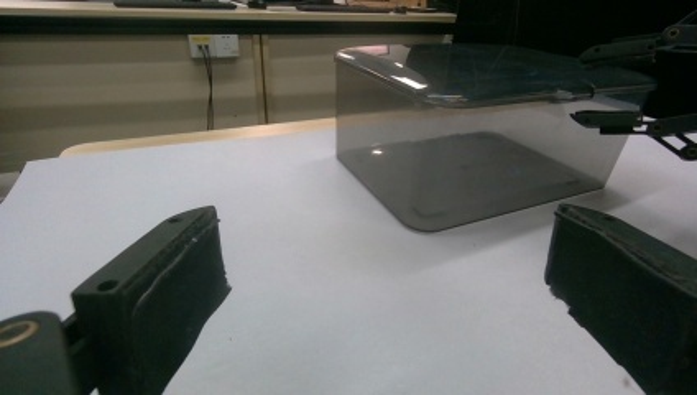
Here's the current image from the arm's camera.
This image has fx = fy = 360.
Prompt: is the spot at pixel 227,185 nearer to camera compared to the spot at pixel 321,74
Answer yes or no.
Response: yes

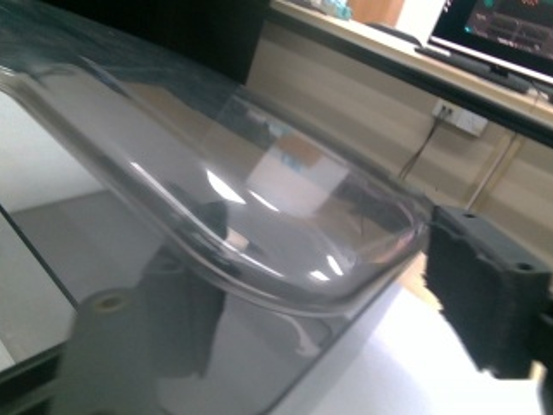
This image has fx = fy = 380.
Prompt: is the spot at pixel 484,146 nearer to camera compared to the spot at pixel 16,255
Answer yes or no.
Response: no

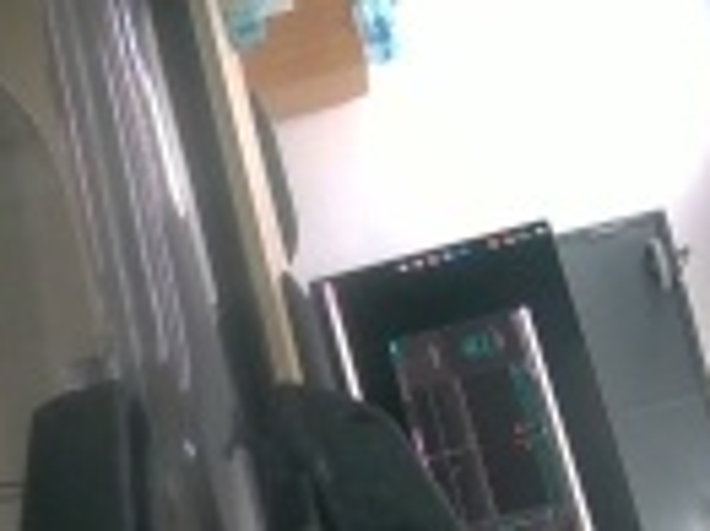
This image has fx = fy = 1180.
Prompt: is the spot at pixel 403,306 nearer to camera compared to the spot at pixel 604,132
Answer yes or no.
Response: yes

